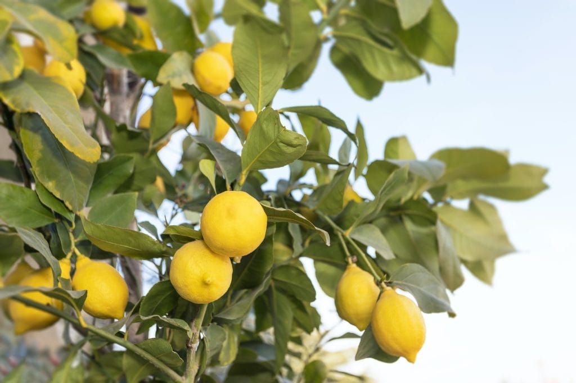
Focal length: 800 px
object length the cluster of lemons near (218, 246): 117 mm
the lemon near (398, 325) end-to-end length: 82 mm
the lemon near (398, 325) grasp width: 55 mm
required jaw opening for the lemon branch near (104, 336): 7 mm
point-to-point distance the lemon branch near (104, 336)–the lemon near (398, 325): 302 mm
